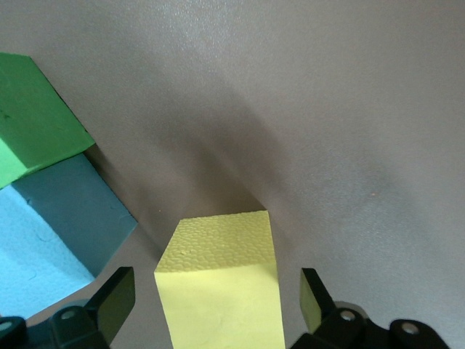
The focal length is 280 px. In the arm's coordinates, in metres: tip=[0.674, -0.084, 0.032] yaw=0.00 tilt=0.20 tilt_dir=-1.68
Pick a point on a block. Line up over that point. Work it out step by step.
Block: pixel (216, 272)
Where the gripper would land: (217, 284)
Gap right in the picture ≈ 0.003 m
Gap up in the picture ≈ 0.024 m
Picture right, in the arm's axes = (cos(yaw), sin(yaw)) = (cos(0.00), sin(0.00)) = (1.000, 0.000)
Picture up, in the arm's axes = (-sin(yaw), cos(yaw)) = (0.000, 1.000)
Move = gap right × picture right + gap up × picture up = 0.003 × (1.000, 0.000) + 0.024 × (0.000, 1.000) = (0.003, 0.024) m
Goal = tip + move = (0.674, -0.084) + (0.003, 0.024) = (0.677, -0.060) m
Distance to move = √(0.003² + 0.024²) = 0.024 m
Lined up before moving (within 0.02 m)? 0.024 ≥ 0.02, so no
